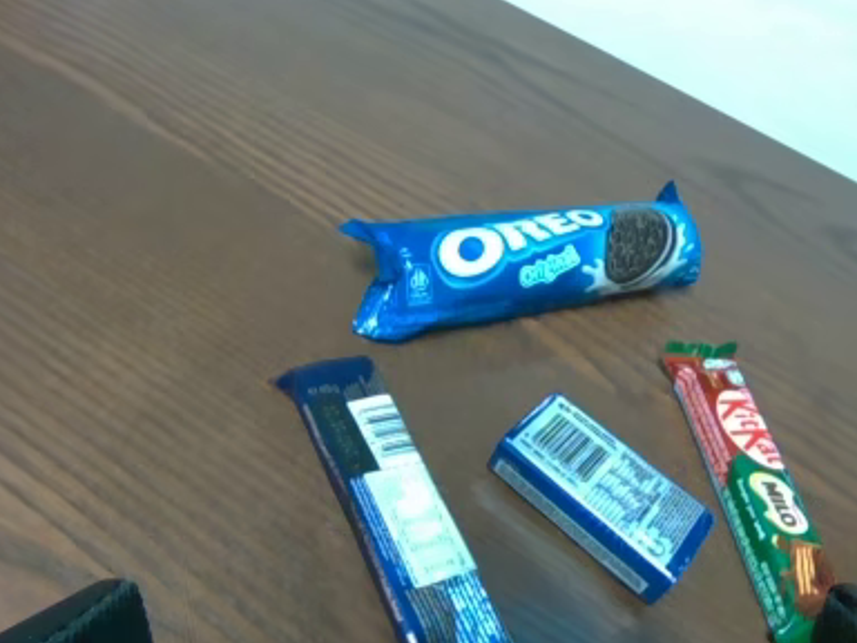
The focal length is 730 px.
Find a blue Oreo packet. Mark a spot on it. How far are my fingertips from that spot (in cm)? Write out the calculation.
Where the fingertips would meet: pixel (468, 624), depth ≈ 9.5 cm
Blue Oreo packet: pixel (492, 266), depth ≈ 30.0 cm
Forward = object depth - fingertip depth = 30.0 - 9.5 = 20.5 cm
Right of the fingertips ≈ 0.8 cm
Down from the fingertips ≈ -7.5 cm
Straight-line distance = √(forward² + right² + down²) = √(20.5² + 0.8² + (-7.5)²) = 21.8 cm
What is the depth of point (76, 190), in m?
0.308
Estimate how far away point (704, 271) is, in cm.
41.1
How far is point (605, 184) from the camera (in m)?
0.443
